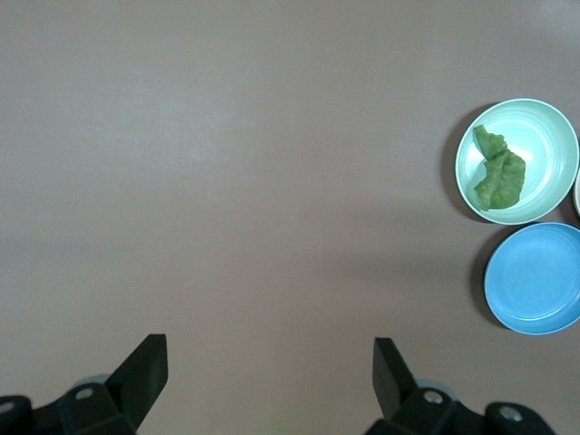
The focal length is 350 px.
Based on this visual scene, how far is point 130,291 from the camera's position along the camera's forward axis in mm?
601

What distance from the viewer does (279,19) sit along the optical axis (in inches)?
21.13

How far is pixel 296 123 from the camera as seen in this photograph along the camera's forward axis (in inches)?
22.12

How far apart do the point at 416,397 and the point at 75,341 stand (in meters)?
0.677

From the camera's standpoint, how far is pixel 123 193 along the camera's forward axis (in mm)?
574

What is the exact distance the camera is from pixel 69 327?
60.9 cm

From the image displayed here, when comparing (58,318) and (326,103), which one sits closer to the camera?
(326,103)

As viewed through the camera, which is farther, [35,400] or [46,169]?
[35,400]

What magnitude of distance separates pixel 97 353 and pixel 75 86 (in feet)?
1.484

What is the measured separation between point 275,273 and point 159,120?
1.022 ft

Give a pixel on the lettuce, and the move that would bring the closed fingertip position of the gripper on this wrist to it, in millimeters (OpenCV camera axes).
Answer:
(497, 178), offset (338, -131, 393)

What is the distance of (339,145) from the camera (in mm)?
568

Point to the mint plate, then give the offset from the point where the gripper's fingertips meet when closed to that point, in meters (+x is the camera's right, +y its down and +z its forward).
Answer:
[548,127], offset (0.416, -0.211, 0.388)

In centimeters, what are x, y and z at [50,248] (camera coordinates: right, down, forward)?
(-40.9, 4.6, 58.7)

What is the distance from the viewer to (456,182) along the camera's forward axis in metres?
0.581

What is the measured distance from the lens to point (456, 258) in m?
0.602

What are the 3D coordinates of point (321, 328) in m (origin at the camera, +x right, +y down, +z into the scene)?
(0.050, 0.188, 0.617)

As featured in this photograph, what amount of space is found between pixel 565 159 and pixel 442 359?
39.1cm
